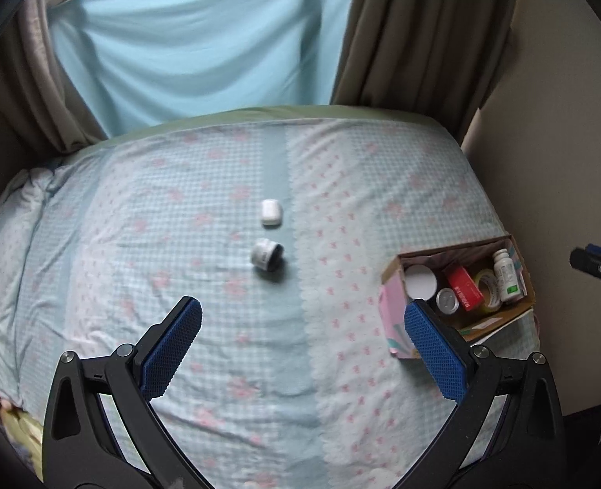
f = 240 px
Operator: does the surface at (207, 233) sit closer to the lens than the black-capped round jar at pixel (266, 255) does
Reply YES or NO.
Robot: NO.
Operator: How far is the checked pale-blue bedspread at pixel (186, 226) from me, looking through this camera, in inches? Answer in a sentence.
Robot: The checked pale-blue bedspread at pixel (186, 226) appears at a camera distance of 19 inches.
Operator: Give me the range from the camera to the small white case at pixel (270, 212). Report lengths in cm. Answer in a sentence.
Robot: From the lens, the small white case at pixel (270, 212) is about 50 centimetres away.
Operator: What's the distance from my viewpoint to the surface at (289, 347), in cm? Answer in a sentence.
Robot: Measured from the camera, the surface at (289, 347) is 39 centimetres away.
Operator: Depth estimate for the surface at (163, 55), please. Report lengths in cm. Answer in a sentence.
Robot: From the lens, the surface at (163, 55) is about 60 centimetres away.
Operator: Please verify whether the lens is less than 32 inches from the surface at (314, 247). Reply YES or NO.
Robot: YES.
